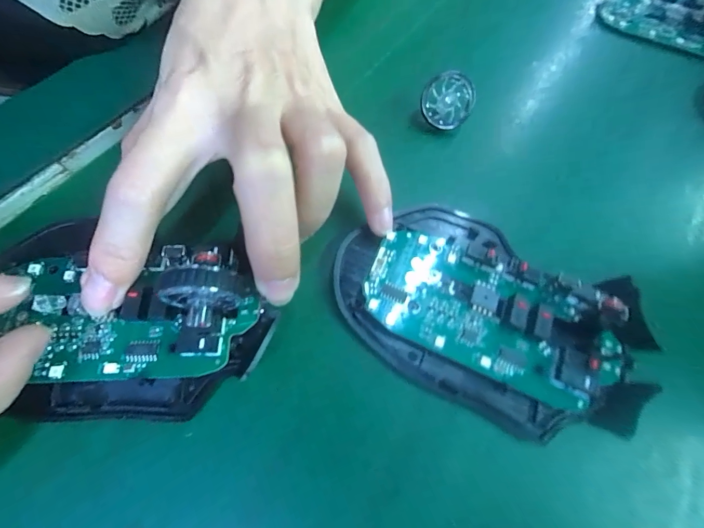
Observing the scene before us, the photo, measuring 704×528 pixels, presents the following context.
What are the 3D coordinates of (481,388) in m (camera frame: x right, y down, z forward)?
(0.047, 0.045, 0.114)

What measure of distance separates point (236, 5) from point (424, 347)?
0.146 metres

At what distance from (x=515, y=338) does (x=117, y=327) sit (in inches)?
5.70

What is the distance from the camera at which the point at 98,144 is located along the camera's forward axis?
6.07 inches

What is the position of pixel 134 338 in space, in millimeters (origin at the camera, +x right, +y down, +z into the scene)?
(-76, 26, 111)

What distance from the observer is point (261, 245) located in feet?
0.321

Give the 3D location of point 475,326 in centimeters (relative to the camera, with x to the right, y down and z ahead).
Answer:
(4.7, 2.4, 11.9)

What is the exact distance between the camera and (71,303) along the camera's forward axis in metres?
0.114

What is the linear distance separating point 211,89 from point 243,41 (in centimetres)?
2.5

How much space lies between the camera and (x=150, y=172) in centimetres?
10.0

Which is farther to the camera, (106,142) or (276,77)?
(106,142)

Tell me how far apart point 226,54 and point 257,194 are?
6.2cm

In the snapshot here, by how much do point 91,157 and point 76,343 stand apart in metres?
0.095

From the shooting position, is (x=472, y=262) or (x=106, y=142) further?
(x=106, y=142)

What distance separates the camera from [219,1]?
119mm

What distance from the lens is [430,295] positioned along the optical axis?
123mm

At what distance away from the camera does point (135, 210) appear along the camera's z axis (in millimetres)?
100

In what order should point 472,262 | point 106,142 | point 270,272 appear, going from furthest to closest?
point 106,142 > point 472,262 > point 270,272

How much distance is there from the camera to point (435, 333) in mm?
116

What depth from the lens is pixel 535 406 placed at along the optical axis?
113 mm

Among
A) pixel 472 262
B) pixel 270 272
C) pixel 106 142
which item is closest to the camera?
pixel 270 272

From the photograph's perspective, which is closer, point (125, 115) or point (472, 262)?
point (472, 262)
